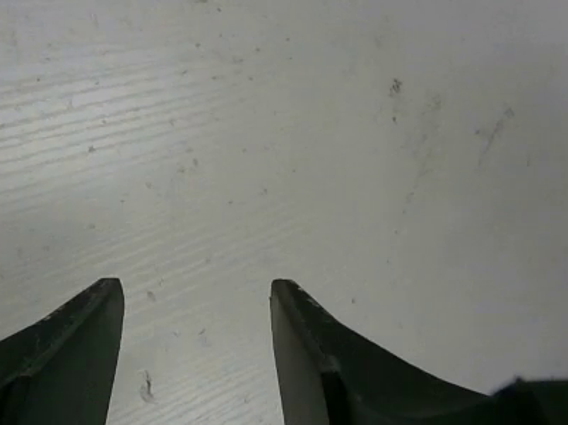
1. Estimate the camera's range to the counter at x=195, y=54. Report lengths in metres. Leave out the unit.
0.233
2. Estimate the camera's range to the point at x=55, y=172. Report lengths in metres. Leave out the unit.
0.192
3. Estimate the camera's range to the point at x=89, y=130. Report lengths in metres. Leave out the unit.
0.201
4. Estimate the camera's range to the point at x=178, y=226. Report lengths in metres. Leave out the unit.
0.219
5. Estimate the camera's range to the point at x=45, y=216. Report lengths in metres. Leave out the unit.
0.188
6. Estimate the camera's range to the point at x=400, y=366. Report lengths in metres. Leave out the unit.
0.088
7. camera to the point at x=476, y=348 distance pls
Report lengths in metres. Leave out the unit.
0.321
